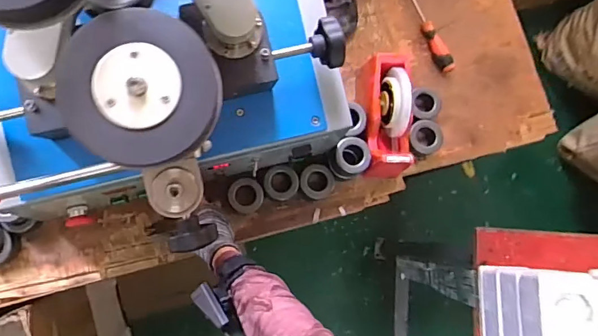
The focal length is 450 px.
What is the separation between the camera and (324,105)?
25.07 inches

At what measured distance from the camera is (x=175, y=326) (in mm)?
1267

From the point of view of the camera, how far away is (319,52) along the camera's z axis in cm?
57.3

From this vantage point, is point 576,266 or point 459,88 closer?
point 576,266

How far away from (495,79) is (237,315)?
2.175ft

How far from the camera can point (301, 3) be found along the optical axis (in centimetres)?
62.9

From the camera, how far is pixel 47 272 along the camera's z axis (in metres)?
0.707

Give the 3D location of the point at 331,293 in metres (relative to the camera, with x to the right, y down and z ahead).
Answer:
(0.095, 0.385, 1.393)

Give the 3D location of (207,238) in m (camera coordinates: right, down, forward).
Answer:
(-0.109, 0.084, 0.522)

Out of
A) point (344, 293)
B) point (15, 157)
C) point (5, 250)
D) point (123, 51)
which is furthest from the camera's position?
point (344, 293)

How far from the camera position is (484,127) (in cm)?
86.8

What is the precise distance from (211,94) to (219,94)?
0.095 feet

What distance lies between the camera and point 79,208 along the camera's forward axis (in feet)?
2.160

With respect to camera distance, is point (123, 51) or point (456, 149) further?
point (456, 149)

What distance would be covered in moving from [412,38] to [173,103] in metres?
0.614

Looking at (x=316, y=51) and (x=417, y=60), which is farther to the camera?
(x=417, y=60)

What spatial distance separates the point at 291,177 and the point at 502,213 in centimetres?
101.5

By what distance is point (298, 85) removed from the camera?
621mm

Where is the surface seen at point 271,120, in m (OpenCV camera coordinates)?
(-0.040, -0.066, 0.621)

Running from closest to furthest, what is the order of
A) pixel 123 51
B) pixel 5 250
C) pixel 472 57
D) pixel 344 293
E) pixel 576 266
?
pixel 123 51, pixel 5 250, pixel 576 266, pixel 472 57, pixel 344 293

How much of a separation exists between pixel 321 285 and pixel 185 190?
0.982 metres

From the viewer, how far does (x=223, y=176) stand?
2.333ft

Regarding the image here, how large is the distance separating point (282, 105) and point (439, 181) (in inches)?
39.84
